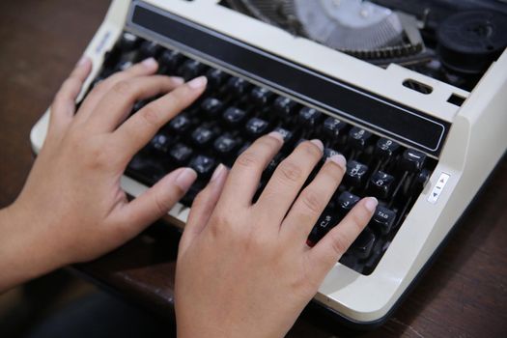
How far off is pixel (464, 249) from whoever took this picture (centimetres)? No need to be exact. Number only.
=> 68
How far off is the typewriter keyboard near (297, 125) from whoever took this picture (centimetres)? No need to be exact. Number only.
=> 70
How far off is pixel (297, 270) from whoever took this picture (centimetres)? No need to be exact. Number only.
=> 60
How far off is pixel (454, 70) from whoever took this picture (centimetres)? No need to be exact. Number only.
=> 69
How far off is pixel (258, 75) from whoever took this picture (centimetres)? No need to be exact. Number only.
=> 71
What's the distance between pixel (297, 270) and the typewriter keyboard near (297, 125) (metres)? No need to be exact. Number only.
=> 0.13
